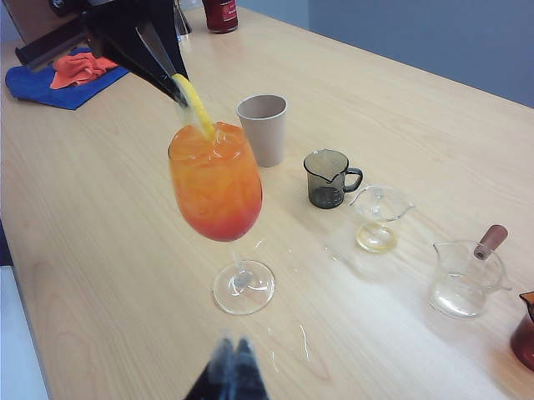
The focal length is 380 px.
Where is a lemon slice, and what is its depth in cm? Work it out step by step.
Pixel: (186, 87)
Edge pixels: (177, 73), (214, 137)
Size in pixels = sqrt((214 - 177)^2 + (137 - 73)^2) = 74 px
Actual size: about 6.1 cm
Distance = focal length * actual size / size in pixels = 380 * 6.1 / 74 = 31.3 cm
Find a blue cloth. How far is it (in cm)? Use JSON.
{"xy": [27, 85], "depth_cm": 89.8}
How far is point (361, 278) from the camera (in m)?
0.438
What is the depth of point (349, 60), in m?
0.861
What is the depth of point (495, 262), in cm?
39.1
